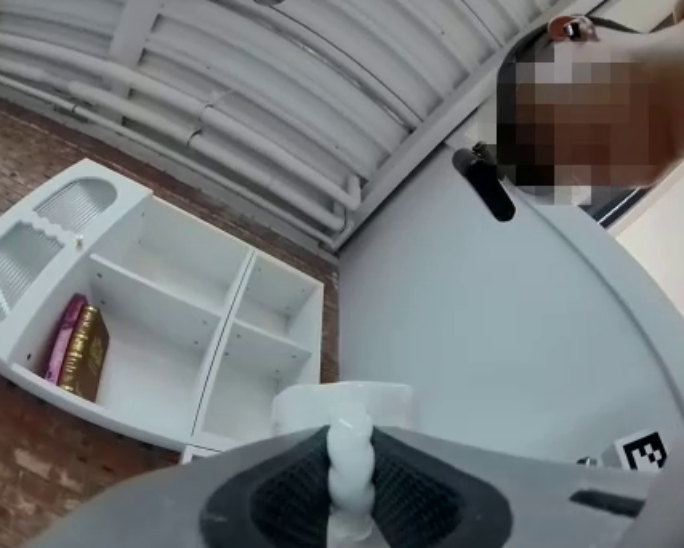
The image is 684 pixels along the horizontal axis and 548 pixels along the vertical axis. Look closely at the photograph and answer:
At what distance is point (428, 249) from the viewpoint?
107.9 centimetres

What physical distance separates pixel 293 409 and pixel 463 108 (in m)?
1.694

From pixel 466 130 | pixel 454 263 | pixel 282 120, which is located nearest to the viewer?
pixel 454 263

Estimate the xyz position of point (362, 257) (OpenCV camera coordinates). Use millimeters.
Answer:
(131, -108, 1532)

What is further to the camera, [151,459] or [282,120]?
[282,120]

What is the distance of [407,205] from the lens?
1.414 m

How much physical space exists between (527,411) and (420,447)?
2.060 ft

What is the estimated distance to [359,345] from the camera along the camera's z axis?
43.78 inches

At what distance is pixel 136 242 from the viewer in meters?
0.739

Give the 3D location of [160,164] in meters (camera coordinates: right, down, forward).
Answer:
(-1.053, -0.681, 1.200)

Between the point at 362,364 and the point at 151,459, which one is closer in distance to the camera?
the point at 151,459

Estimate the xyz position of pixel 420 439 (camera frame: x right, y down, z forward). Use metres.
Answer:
(0.033, 0.068, 0.083)

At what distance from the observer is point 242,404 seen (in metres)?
0.675

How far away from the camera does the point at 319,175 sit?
1284 millimetres

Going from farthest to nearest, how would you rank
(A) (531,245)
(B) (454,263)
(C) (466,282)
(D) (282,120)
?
1. (D) (282,120)
2. (B) (454,263)
3. (C) (466,282)
4. (A) (531,245)

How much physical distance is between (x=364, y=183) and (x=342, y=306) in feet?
2.988

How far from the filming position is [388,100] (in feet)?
4.424

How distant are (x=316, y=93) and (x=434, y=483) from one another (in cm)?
173.5

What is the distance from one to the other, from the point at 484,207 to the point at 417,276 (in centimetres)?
41.1

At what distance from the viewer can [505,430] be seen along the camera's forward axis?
0.467m

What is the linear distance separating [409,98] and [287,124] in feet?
2.525

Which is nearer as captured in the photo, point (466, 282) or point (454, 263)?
point (466, 282)

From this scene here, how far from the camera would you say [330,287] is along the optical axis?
5.004ft
